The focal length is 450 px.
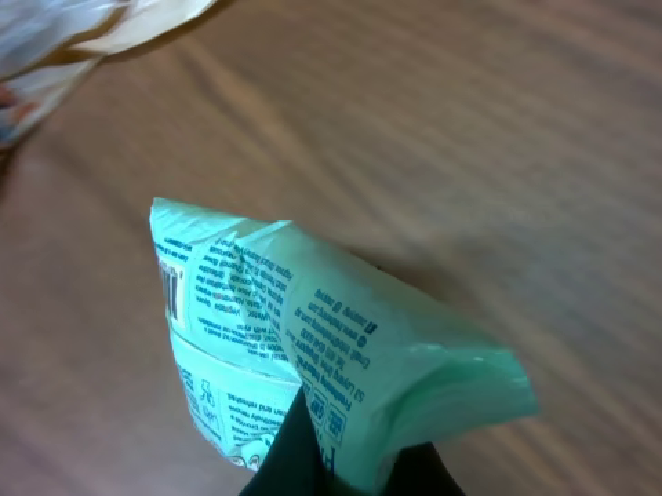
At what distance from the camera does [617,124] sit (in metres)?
0.158

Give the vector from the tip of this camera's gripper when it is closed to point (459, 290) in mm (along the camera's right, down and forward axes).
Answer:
(41, -19, 70)

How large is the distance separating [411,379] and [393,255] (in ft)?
0.347

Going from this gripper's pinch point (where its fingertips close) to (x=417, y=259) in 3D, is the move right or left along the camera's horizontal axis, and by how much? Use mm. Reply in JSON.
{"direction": "right", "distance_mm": 25}

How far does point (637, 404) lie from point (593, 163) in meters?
0.088

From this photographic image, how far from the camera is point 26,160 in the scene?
214mm

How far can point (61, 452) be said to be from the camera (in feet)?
0.635

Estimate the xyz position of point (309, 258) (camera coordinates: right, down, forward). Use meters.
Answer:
(-0.004, 0.002, 0.094)

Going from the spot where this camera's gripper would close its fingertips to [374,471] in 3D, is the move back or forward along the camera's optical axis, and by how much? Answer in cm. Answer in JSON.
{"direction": "back", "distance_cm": 2.9}

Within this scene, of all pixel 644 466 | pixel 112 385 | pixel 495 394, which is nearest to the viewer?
pixel 495 394

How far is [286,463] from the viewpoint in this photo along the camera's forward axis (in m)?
0.064

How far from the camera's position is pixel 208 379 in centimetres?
11.6

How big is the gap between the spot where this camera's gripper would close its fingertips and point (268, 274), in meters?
0.036

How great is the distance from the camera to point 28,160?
214 mm

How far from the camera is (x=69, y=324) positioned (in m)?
0.200

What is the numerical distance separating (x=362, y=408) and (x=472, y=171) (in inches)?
4.86

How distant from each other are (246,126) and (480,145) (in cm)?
9.7

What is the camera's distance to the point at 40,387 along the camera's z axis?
19.9 centimetres

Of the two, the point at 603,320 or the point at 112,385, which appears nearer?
the point at 603,320

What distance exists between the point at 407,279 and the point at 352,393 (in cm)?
10.2

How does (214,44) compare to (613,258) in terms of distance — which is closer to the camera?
(613,258)

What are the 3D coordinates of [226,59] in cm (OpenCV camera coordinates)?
(-4.5, -8.2, 19.7)

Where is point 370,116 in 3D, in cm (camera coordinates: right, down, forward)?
(1.6, -5.3, 18.0)

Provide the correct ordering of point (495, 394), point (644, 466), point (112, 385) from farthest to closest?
1. point (112, 385)
2. point (644, 466)
3. point (495, 394)

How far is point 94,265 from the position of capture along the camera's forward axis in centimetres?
20.0

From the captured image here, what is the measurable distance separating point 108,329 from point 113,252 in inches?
1.28

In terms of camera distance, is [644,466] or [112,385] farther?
[112,385]
